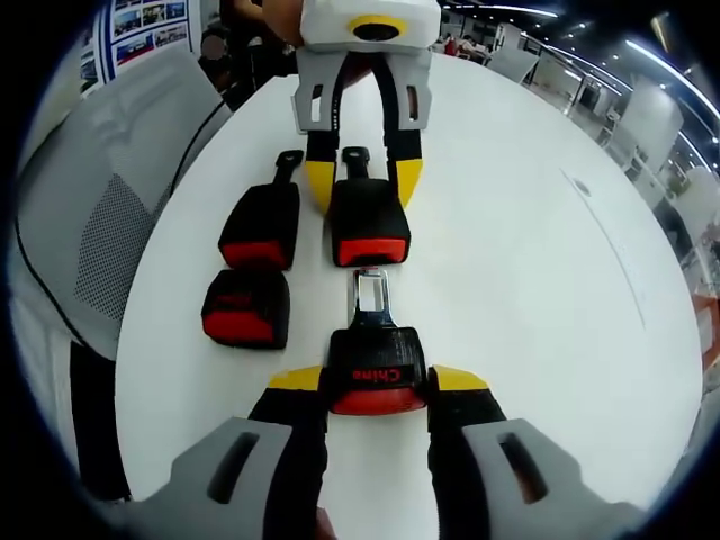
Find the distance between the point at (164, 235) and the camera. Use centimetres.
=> 17.2 cm
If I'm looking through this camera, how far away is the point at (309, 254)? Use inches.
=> 6.7 in
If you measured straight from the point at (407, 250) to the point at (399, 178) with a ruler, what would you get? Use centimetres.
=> 5.6 cm
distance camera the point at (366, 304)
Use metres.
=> 0.145 m
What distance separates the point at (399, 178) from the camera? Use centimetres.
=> 16.7 cm
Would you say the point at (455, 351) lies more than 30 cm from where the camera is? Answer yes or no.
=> no
